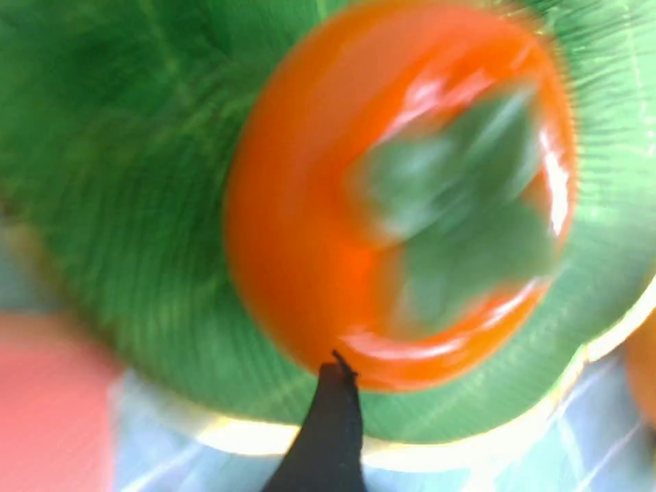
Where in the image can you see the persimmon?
(337, 226)

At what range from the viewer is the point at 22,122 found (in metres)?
0.13

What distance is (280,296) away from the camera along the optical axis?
13.8cm

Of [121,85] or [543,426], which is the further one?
[543,426]

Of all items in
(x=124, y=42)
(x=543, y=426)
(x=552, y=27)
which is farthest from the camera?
(x=543, y=426)

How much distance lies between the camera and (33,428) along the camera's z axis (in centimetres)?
14.3

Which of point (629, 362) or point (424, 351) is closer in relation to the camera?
point (424, 351)

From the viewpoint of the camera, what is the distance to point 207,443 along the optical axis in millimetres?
176

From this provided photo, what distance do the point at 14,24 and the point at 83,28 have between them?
15mm

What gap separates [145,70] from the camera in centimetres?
15.0

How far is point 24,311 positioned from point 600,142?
8.21 inches

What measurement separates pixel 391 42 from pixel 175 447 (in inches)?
4.80

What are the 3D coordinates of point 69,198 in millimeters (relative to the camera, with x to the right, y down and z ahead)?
(-60, -11, 142)

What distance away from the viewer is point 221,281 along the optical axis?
0.16 m

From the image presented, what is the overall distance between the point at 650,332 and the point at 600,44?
0.402 feet

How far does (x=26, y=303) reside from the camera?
140 mm

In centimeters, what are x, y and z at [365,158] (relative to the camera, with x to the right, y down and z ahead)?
(0.8, -1.8, 12.7)

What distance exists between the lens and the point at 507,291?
0.15 m
